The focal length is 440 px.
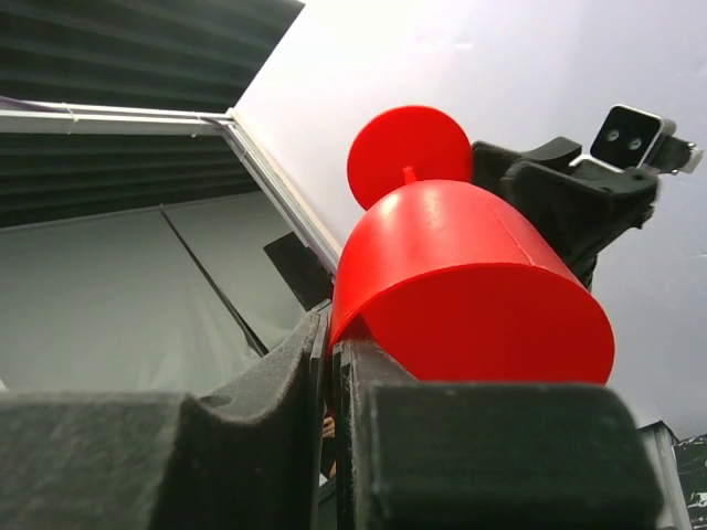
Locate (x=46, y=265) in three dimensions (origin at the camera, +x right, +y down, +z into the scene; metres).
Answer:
(-1.830, -0.021, 2.560)

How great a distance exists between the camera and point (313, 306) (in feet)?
3.273

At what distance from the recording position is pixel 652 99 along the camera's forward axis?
22.63 inches

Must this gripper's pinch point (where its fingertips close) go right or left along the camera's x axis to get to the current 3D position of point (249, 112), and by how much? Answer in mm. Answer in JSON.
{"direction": "left", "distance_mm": 212}

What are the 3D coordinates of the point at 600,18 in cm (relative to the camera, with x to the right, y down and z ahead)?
(33.2, -33.8, 57.9)

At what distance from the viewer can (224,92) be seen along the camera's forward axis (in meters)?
2.709

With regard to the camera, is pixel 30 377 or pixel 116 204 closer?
pixel 30 377

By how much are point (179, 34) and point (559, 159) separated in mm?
2361

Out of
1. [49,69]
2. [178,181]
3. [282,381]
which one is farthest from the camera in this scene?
[178,181]

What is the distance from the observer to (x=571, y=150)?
0.306 metres

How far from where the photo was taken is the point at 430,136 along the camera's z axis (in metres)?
0.244

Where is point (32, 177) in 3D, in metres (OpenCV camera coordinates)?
(-1.731, -0.494, 2.310)

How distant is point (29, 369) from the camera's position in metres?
2.223

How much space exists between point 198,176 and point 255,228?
73.1 centimetres

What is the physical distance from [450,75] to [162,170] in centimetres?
280.8

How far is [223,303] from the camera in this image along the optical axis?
330.4 centimetres

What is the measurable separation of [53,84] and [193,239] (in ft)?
5.530

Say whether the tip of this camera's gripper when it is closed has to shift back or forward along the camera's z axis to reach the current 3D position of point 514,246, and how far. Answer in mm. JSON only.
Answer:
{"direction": "back", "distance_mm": 34}

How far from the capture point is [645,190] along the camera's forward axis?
26.1cm

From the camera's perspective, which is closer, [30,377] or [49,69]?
[49,69]

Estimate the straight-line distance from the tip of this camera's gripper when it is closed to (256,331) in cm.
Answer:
335.8

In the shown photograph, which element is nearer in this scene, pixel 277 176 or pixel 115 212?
pixel 277 176

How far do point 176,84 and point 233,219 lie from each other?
1.571 meters

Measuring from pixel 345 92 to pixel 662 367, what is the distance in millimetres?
690

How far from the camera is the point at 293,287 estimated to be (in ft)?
3.322

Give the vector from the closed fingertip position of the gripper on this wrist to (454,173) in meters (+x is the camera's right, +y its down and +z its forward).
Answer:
(0.067, -0.072, 0.105)

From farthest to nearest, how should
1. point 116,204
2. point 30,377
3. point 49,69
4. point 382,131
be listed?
point 116,204, point 30,377, point 49,69, point 382,131
